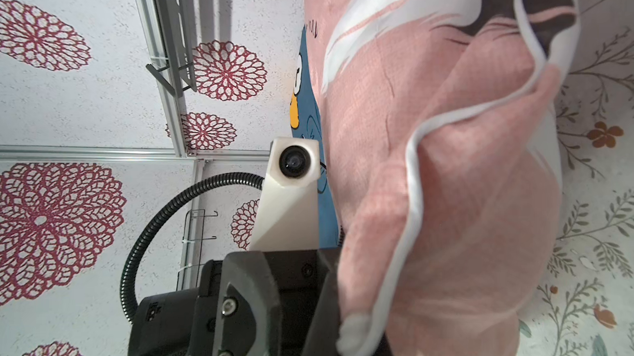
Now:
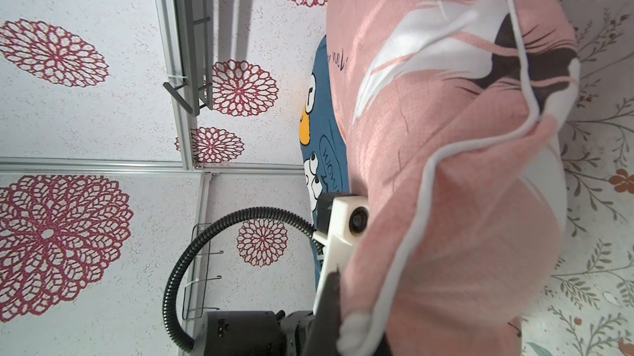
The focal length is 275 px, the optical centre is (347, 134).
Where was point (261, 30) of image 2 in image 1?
[244, 8]
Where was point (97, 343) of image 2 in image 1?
[91, 327]
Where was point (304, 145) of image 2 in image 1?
[294, 129]
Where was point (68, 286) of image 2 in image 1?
[61, 271]
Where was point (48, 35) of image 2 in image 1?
[24, 15]
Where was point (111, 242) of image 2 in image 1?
[105, 228]
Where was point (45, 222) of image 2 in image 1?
[38, 209]
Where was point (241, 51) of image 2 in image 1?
[225, 31]
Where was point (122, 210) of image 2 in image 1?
[115, 197]
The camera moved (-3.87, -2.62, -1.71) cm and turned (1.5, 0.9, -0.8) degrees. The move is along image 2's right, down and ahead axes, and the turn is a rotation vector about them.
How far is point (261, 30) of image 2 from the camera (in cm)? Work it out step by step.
Match in image 1: (244, 8)
Lens distortion: small, but non-square pixels can throw off triangulation
Estimated depth ≈ 63.3 cm
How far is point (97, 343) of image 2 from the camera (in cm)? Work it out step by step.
Match in image 1: (91, 327)
Lens distortion: small, but non-square pixels can throw off triangulation
Estimated depth ≈ 69.1 cm
